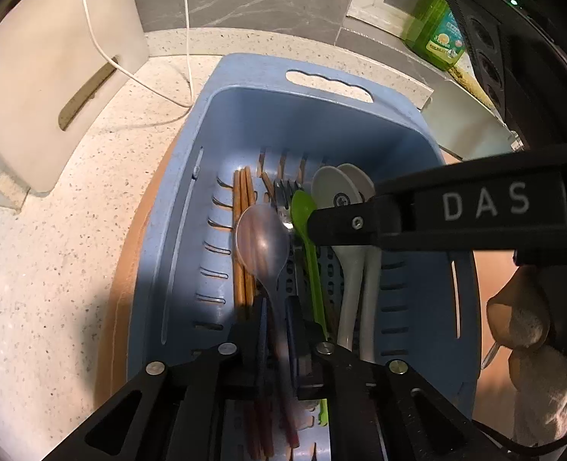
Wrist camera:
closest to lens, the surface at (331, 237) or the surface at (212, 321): the surface at (331, 237)
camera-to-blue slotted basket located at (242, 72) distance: 14.2 cm
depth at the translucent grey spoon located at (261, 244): 14.7 cm
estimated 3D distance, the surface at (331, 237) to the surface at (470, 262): 9.6 cm
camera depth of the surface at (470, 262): 11.2 cm
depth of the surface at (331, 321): 15.5 cm
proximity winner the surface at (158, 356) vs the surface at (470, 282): the surface at (158, 356)
